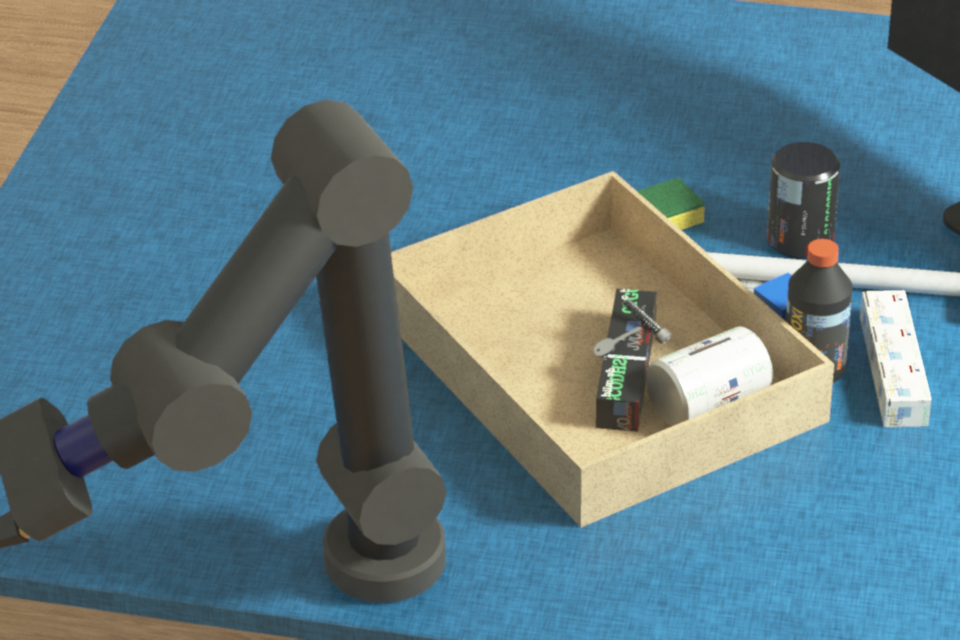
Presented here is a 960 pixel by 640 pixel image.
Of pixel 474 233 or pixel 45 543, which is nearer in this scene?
pixel 45 543

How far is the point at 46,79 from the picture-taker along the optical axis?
15.905ft

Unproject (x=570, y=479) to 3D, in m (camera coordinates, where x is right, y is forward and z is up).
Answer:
(0.087, 2.576, -0.154)

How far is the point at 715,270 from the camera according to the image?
2801 millimetres

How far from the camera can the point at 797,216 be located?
2.893 meters

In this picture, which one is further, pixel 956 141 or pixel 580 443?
pixel 956 141

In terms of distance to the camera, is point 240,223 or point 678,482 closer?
point 678,482

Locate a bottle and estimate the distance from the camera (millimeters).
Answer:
[822,303], 2691 millimeters

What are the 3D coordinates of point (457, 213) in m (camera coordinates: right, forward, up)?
(-0.025, 3.008, 0.120)

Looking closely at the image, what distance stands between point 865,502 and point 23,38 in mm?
2739

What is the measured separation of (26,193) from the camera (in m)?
3.052

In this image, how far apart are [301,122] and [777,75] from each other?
1.101 metres

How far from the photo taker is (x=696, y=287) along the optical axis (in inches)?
112.16

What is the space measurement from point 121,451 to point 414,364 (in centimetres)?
63.1

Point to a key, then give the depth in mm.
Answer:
(611, 344), 2736 mm

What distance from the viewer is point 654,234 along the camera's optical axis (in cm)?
289.1

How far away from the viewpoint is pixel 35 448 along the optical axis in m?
2.229

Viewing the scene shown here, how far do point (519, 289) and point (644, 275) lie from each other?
13.8 cm

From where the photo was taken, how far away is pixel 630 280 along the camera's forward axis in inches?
114.16
